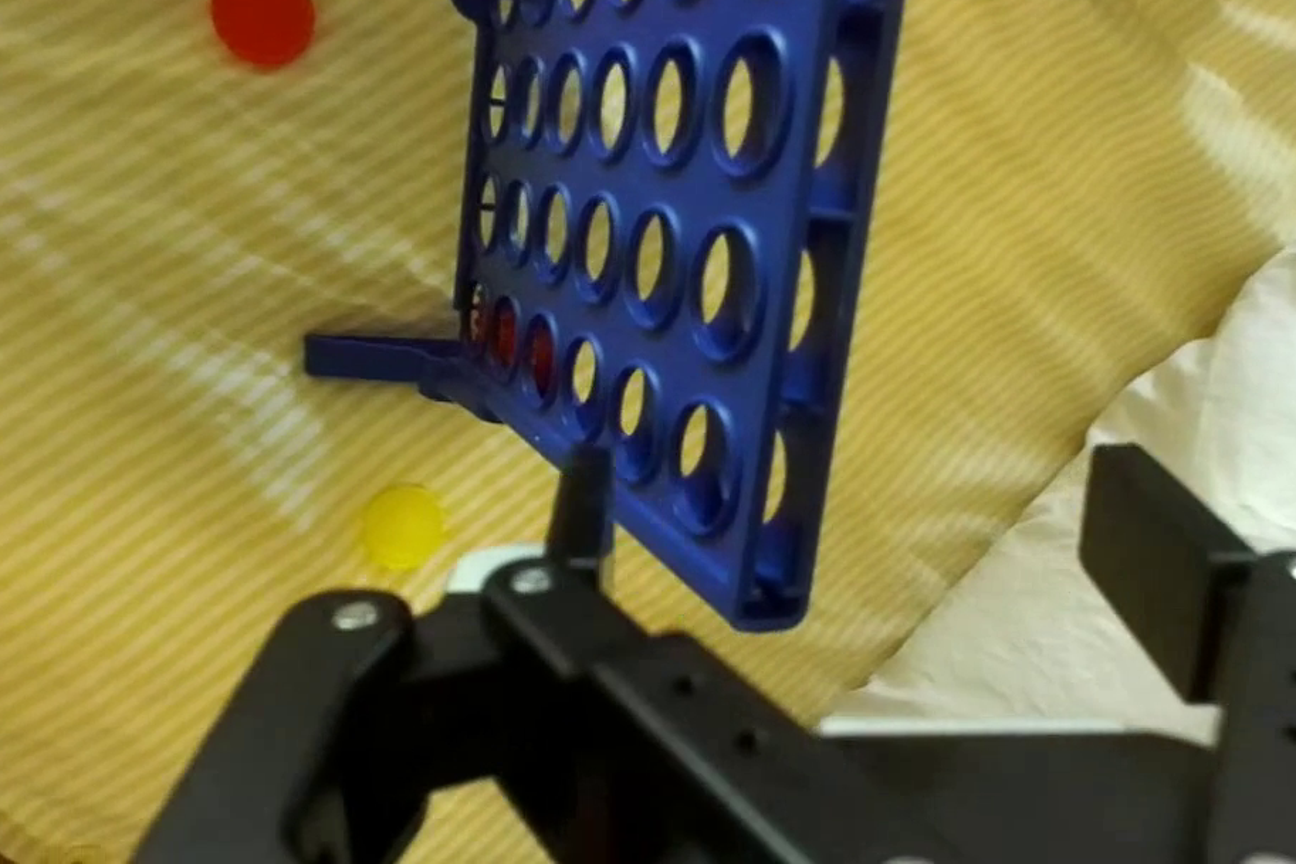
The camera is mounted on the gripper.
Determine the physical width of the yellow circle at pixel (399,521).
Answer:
It measures about 31 mm.
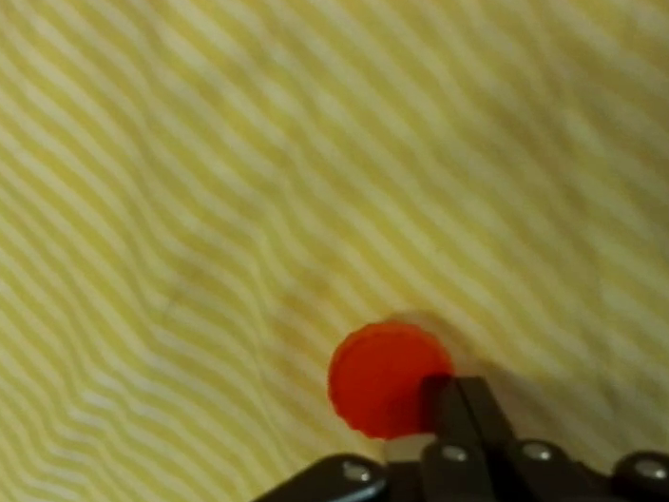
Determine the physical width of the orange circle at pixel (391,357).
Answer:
It measures about 23 mm.
